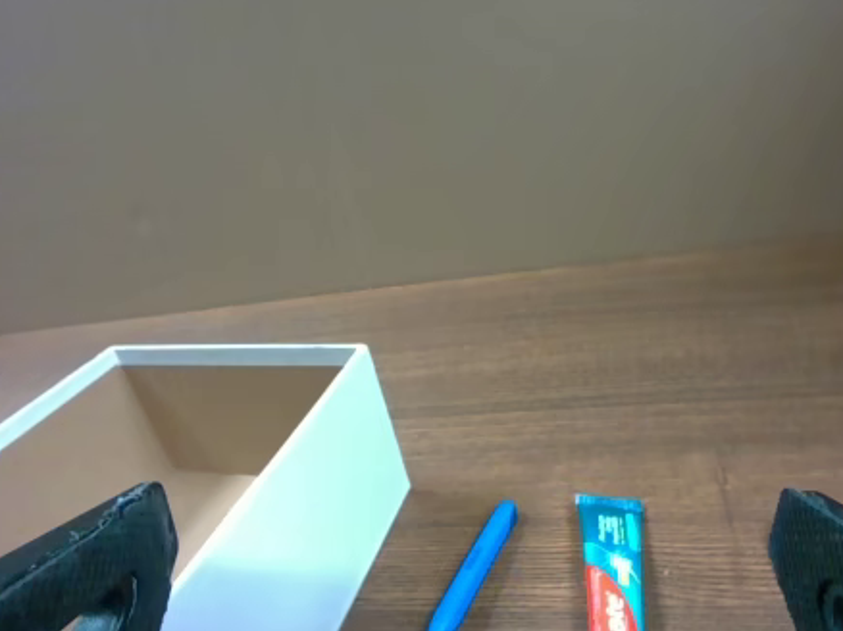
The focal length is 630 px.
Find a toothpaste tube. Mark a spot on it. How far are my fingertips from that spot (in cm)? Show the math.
Where the fingertips would meet: at (487, 515), depth ~ 9.5 cm
Toothpaste tube: at (613, 516), depth ~ 31.8 cm
Forward = object depth - fingertip depth = 31.8 - 9.5 = 22.3 cm
Right of the fingertips ~ 6.3 cm
Down from the fingertips ~ 8.3 cm
Total distance = sqrt(forward**2 + right**2 + down**2) = sqrt(22.3**2 + 6.3**2 + 8.3**2) = 24.6 cm
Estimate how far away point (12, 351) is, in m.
0.688
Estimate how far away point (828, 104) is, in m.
0.532
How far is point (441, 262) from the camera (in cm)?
63.7
